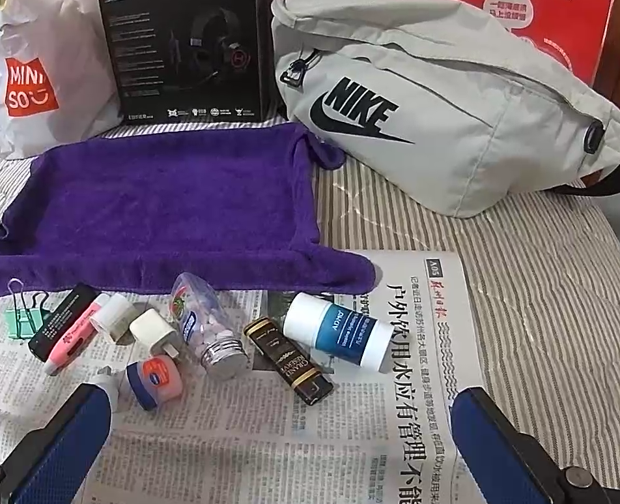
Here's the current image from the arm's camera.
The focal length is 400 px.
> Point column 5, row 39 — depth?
around 12.8 in
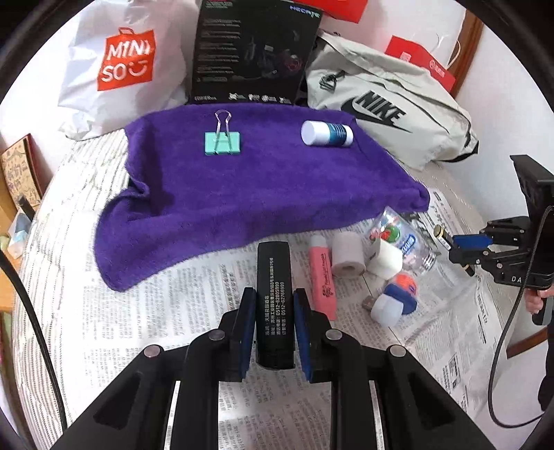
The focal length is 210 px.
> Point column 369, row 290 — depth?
around 7.0 in
